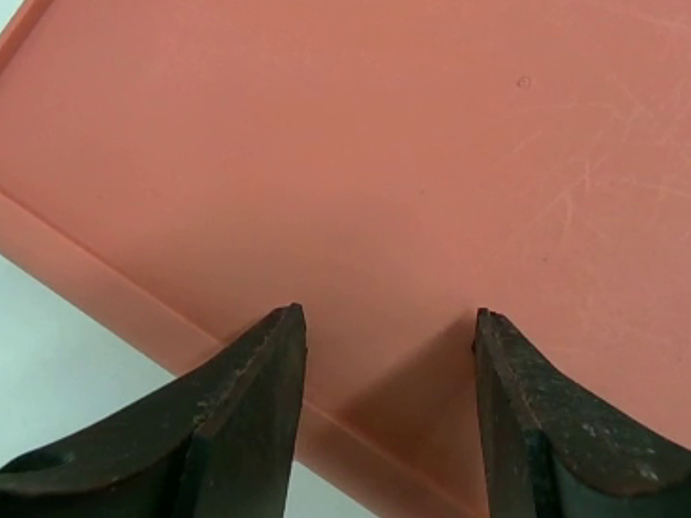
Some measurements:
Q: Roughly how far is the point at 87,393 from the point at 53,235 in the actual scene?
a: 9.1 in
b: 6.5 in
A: b
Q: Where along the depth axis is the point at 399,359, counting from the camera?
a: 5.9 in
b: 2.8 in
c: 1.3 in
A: a
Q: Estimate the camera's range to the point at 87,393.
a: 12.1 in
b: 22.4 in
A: a
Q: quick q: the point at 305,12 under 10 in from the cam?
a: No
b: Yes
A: b
